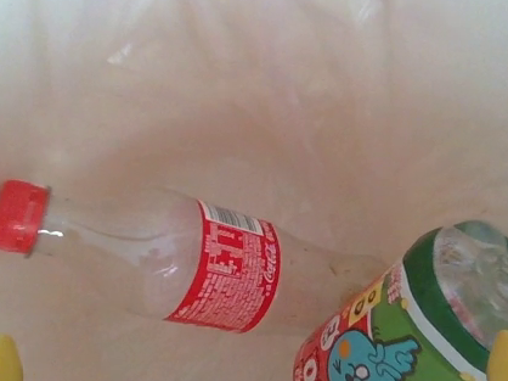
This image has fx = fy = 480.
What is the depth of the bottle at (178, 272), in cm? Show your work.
Physical size ≈ 5.5 cm
Edges: (164, 318), (201, 201)
Size in the image = √((201 − 164)² + (318 − 201)²) = 123 px
Distance = focal length × physical size ÷ size in the image = 480 × 5.5 ÷ 123 = 21.5 cm
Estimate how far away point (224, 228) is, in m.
0.222
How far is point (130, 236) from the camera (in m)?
0.212
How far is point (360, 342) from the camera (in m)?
0.188
